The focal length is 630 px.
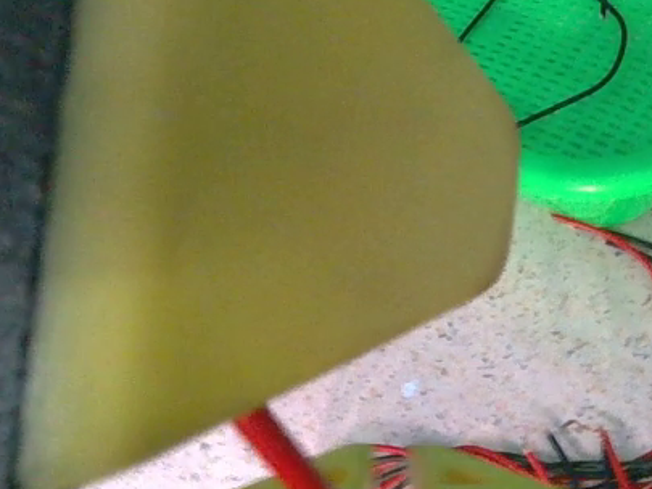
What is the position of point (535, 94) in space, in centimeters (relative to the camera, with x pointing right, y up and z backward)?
(12.3, 8.8, -36.0)

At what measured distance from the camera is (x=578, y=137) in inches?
13.19

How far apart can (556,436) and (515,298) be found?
0.07 m

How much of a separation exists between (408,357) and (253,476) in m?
0.10

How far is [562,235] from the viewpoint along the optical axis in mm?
317

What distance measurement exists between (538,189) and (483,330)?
0.333ft

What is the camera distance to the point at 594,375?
0.28m

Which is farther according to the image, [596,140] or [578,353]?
[596,140]

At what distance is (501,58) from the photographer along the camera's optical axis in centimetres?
38.3

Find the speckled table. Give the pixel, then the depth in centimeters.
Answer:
(573,285), 30.3 centimeters

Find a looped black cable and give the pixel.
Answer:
[623, 37]

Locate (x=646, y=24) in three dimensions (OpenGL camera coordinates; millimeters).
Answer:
(188, 129, -352)

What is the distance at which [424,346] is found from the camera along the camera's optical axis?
320mm

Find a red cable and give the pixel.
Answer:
(300, 470)

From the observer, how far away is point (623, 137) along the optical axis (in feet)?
1.06

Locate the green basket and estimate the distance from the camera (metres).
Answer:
(638, 164), 0.216 metres

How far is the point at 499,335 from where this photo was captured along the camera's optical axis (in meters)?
0.31

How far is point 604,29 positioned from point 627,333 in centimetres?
19.0

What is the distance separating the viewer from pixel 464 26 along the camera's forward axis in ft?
1.34
